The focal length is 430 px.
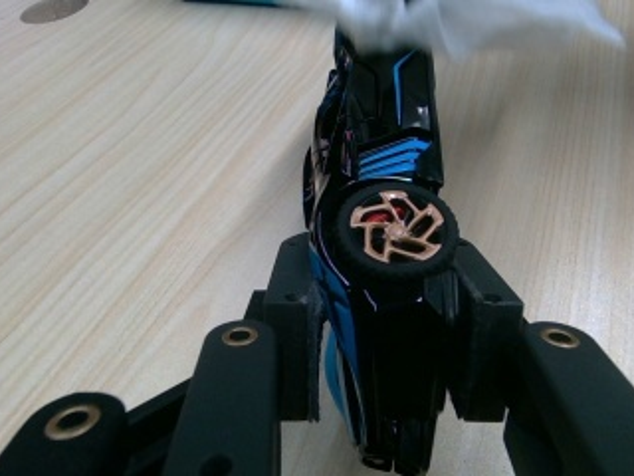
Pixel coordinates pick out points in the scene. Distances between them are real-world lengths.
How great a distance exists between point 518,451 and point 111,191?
0.600 ft

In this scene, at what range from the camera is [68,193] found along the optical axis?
196 mm

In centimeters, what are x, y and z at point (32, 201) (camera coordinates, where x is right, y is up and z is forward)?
(-12.6, 1.6, 19.5)

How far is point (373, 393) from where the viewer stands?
0.076 metres

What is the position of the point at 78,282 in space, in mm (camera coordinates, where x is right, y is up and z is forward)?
(-88, -17, 163)

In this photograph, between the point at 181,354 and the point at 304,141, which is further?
the point at 304,141

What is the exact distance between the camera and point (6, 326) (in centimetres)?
15.5

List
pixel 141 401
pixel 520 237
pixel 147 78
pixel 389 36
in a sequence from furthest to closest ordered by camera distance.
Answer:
1. pixel 147 78
2. pixel 520 237
3. pixel 141 401
4. pixel 389 36

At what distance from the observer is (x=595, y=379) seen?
0.058 m

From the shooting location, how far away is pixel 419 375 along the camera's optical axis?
7.5cm

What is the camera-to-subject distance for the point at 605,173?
16.4 cm

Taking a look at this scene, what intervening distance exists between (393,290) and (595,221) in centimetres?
12.1

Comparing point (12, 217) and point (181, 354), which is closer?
point (181, 354)

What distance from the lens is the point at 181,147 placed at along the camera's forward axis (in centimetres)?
20.6

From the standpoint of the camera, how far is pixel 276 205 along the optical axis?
0.573ft

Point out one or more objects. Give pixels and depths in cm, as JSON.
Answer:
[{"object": "black-and-blue toy car", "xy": [381, 199], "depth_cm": 7.3}]

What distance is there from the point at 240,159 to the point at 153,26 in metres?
0.162

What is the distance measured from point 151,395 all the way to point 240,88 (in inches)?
6.46
